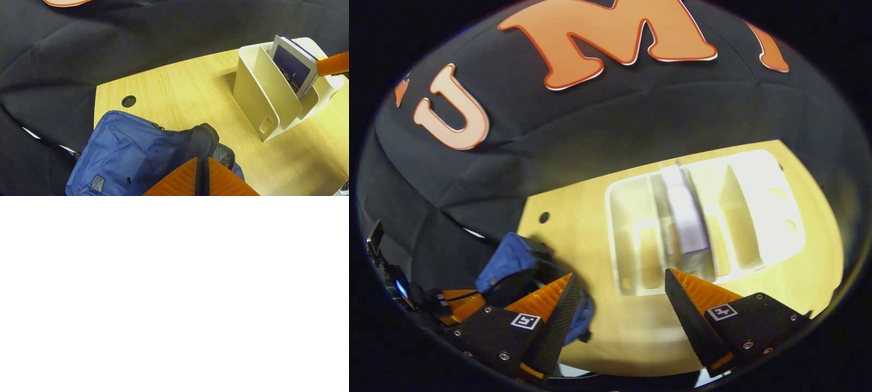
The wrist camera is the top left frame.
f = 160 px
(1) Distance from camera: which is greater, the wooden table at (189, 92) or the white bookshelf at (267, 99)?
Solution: The wooden table is deeper.
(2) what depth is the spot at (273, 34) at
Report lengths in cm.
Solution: Maybe 59.1 centimeters.
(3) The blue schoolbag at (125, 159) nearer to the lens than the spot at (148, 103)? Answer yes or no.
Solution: Yes
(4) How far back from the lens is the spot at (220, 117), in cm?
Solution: Estimated at 48.2 centimeters.
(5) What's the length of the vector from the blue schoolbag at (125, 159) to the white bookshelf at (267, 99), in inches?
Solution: The distance is about 14.5 inches.
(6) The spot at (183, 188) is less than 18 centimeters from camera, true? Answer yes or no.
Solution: Yes
